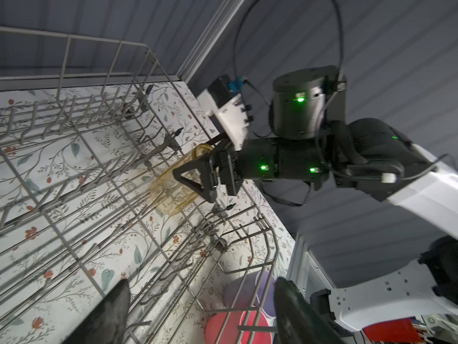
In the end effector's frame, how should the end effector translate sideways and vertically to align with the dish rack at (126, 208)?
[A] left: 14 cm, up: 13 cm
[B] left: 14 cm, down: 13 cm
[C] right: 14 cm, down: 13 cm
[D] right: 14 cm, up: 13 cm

[B]

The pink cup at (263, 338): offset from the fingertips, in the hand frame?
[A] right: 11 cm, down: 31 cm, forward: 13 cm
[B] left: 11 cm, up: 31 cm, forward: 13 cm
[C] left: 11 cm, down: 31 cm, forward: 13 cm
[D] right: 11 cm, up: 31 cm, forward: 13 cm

[A]

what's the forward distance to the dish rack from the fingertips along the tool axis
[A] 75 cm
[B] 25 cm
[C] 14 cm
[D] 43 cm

[B]

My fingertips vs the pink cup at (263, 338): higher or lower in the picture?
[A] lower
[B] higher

[B]

